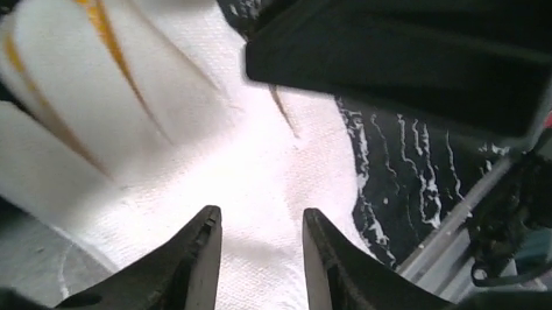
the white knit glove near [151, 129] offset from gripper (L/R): 44 millimetres to the left
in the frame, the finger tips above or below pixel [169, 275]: above
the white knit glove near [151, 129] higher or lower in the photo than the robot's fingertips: higher
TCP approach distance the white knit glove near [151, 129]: 45 millimetres
